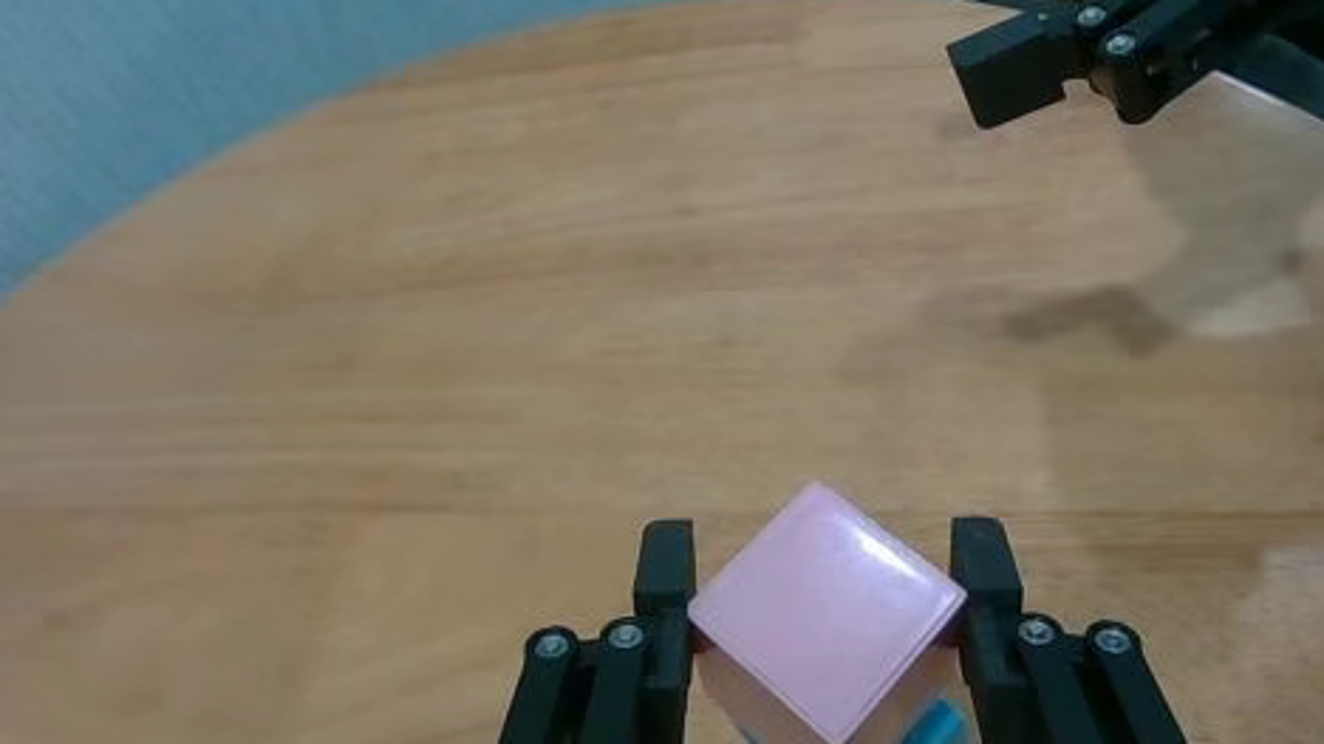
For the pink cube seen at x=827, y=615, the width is 3.5 cm.
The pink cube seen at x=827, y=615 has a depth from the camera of 15.7 cm.
